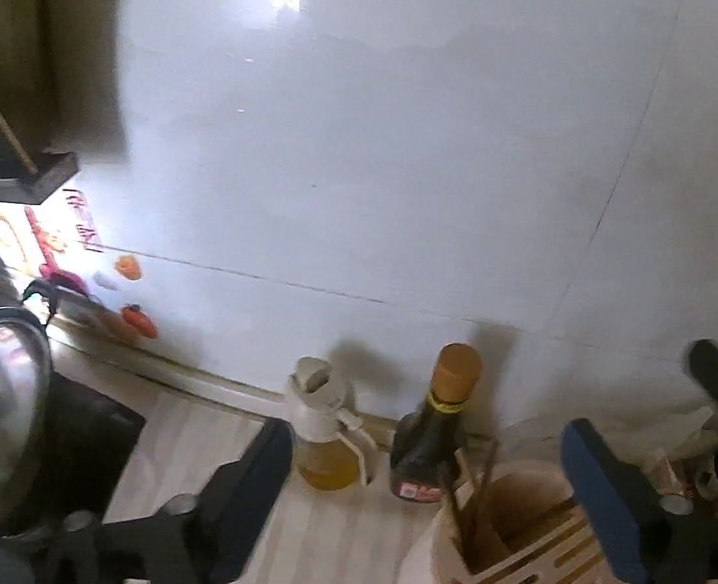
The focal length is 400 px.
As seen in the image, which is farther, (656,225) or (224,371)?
(224,371)

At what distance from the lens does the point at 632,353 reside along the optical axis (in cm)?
27.0

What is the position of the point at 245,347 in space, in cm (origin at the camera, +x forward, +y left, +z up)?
(40.5, 12.1, -5.7)

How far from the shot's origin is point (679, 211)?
0.607ft

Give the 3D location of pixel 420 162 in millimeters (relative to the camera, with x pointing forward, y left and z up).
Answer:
(224, -34, 76)

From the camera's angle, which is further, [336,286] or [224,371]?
[224,371]

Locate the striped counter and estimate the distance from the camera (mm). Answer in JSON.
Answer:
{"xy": [324, 556], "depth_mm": 355}

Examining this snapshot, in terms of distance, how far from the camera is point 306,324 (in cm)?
35.2

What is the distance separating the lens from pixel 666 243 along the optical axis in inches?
7.95

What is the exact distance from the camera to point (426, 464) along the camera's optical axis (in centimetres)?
32.6

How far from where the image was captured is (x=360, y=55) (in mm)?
188

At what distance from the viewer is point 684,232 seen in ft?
0.629

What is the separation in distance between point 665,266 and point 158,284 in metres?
0.445

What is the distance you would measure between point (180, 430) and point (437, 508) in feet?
1.076

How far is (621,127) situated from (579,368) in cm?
20.9

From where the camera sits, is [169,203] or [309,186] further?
[169,203]

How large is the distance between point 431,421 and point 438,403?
0.025 m

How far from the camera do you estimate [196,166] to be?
26.5 cm
